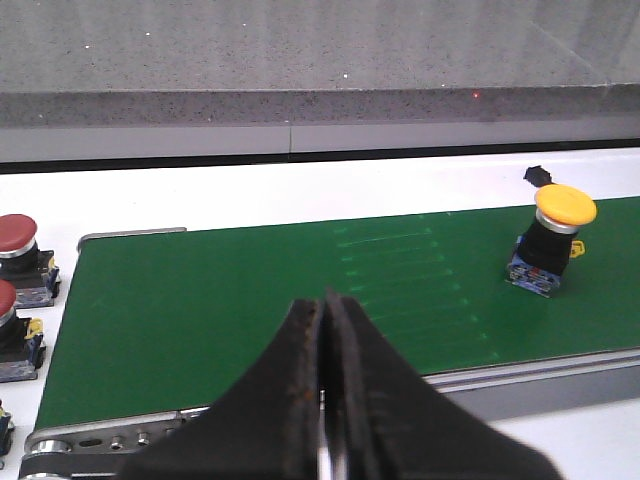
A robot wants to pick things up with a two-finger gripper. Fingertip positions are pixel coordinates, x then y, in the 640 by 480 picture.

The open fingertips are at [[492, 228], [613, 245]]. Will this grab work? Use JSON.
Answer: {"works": true}

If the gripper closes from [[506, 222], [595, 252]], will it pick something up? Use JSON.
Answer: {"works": true}

